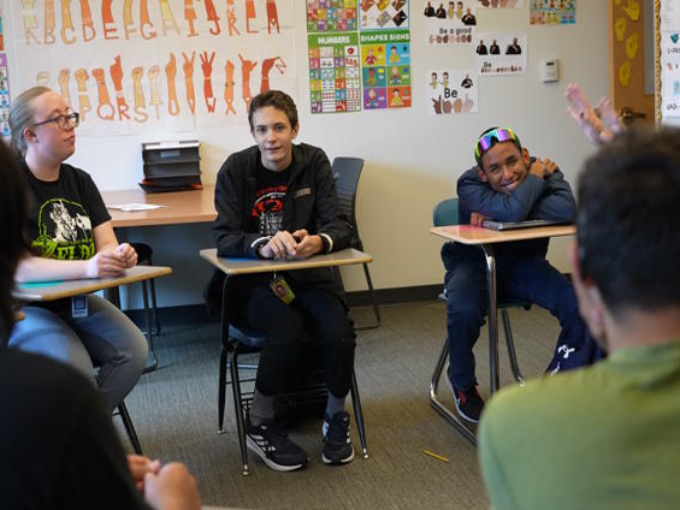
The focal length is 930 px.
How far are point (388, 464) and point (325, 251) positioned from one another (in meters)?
0.76

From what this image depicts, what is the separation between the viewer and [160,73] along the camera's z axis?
5.22 metres

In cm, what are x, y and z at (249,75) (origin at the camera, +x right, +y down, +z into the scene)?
(-51, -102, 530)

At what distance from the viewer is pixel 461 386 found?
11.5ft

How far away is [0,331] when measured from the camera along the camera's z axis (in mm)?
1084

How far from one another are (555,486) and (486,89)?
486cm

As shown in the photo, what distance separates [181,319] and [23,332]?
2.71 meters

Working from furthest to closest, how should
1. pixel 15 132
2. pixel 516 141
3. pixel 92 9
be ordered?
1. pixel 92 9
2. pixel 516 141
3. pixel 15 132

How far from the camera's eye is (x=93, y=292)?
9.64ft

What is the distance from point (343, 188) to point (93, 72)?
5.02 ft

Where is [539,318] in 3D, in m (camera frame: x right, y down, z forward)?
(1.09, 0.35, 5.11)

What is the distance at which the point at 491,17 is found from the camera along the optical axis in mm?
5547

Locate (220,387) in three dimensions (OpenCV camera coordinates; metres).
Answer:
(-0.45, 0.50, 3.48)

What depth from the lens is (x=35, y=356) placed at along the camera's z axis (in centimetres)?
102

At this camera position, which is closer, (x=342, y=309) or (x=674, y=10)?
(x=342, y=309)

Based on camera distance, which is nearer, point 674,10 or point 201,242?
point 674,10

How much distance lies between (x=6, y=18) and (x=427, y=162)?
251 centimetres

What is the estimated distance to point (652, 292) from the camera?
95cm

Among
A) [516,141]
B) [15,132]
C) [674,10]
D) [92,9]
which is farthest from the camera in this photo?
[92,9]

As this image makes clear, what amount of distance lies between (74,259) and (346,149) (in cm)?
273

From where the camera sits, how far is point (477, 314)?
338 centimetres

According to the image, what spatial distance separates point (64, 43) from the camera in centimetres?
511

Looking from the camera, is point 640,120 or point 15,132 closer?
point 15,132
